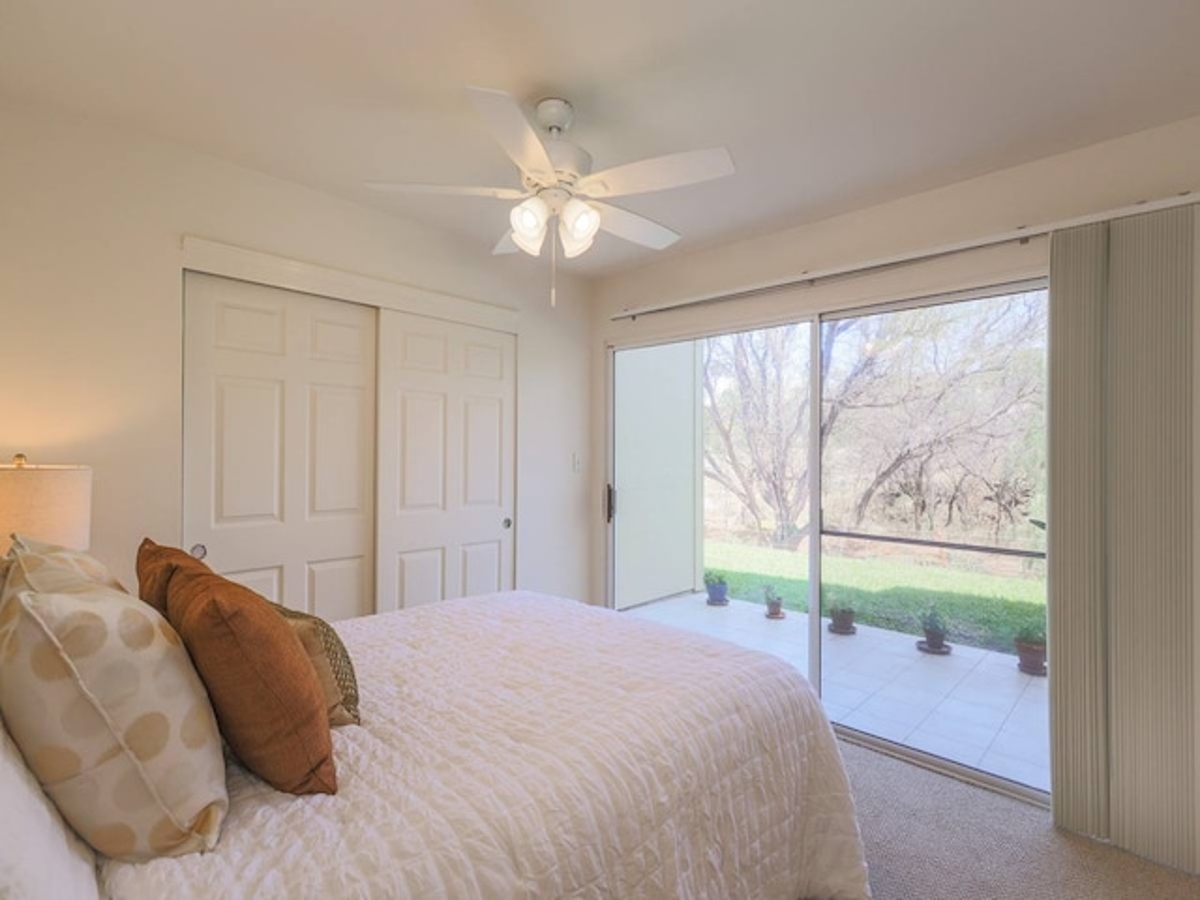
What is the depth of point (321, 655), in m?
1.362
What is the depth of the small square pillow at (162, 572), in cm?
137.8
